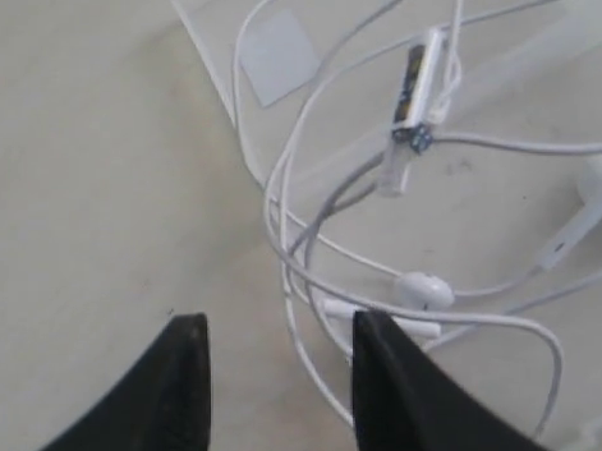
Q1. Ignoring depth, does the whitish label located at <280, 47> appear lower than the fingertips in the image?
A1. no

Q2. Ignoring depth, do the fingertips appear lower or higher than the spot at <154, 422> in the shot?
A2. higher

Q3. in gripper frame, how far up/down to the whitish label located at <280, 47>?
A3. up by 4.0 cm

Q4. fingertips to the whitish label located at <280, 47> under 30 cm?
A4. yes

